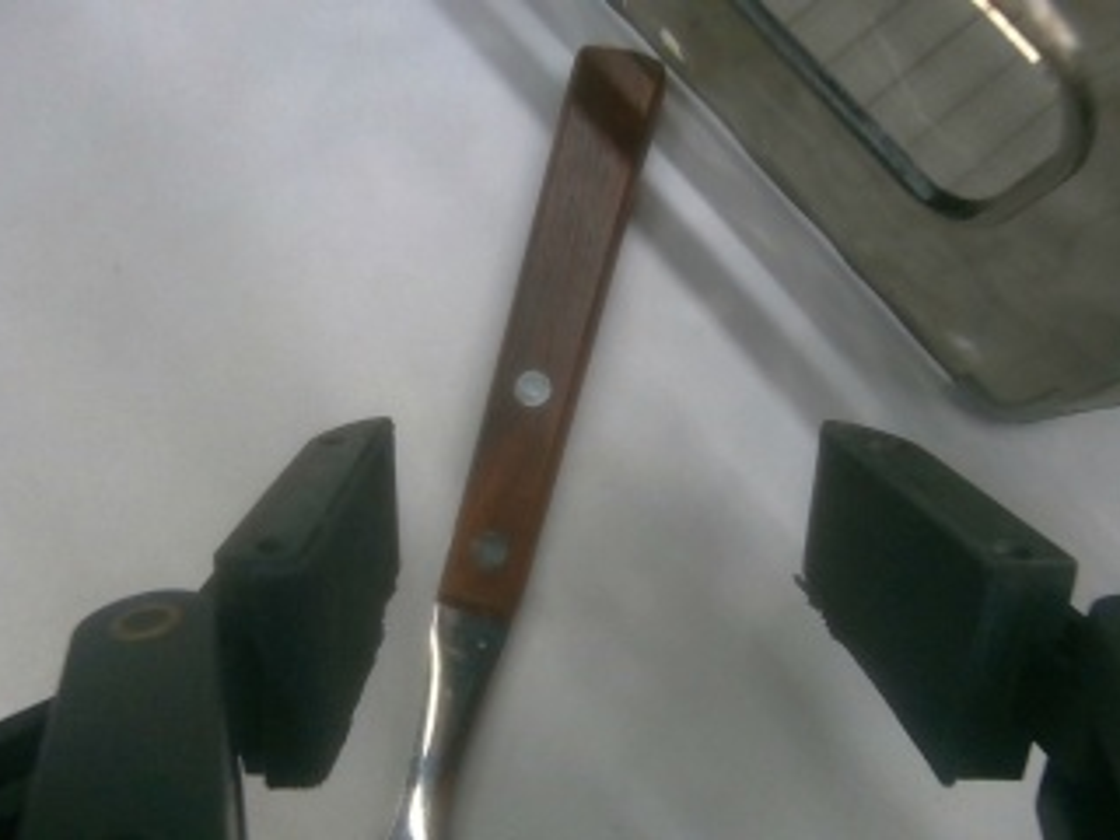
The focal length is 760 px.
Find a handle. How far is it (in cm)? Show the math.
Location: (547, 351)
Edge pixels: (473, 611), (626, 51)
Apparent size = √((626 - 473)² + (611 - 51)²) = 581 px
Physical size ≈ 9.8 cm
Distance = focal length · physical size / apparent size = 760 · 9.8 / 581 = 12.8 cm
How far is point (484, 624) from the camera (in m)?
0.122
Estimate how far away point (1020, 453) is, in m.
0.129
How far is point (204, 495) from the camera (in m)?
0.134
